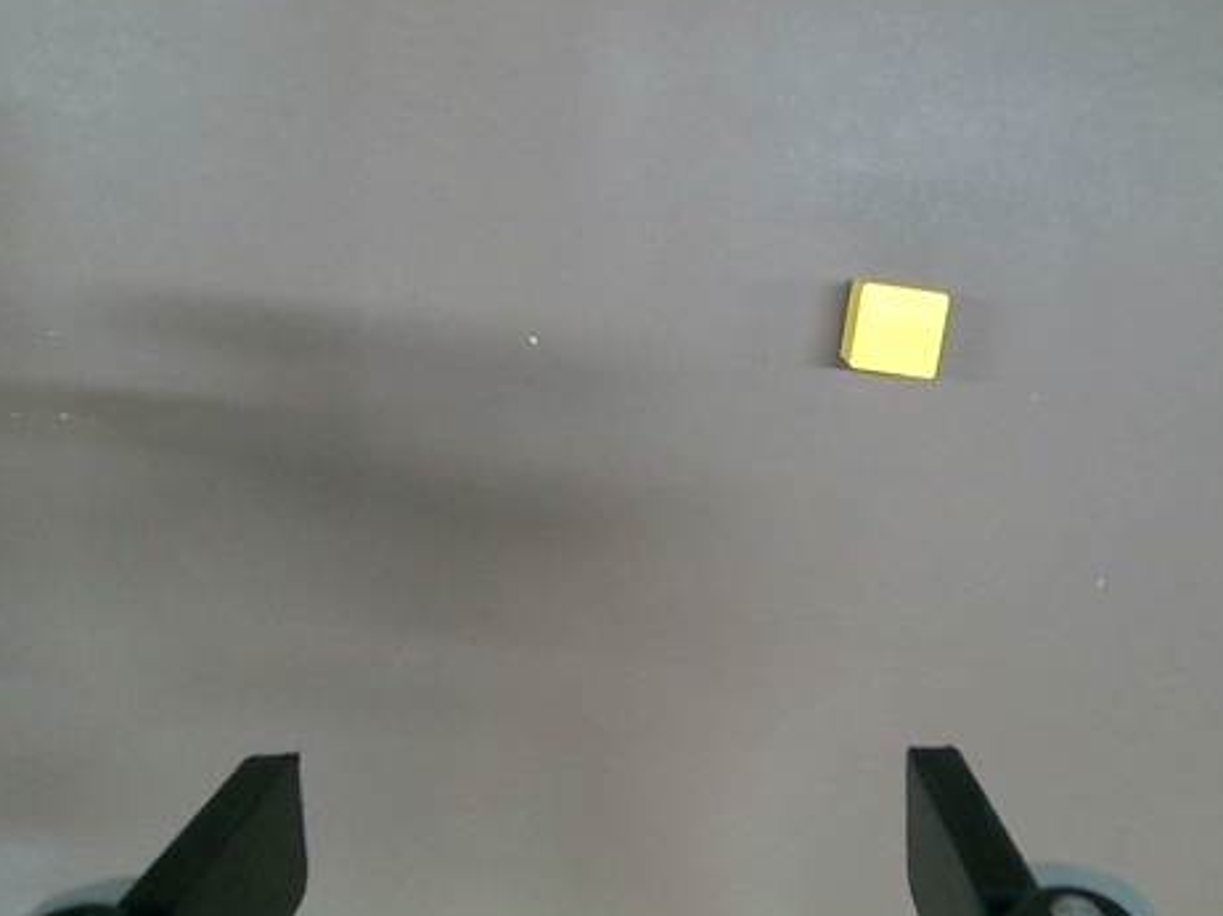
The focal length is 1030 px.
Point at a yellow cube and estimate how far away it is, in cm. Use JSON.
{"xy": [893, 324], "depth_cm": 58.5}
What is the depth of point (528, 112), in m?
0.621
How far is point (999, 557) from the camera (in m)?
0.653
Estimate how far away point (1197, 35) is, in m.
0.594
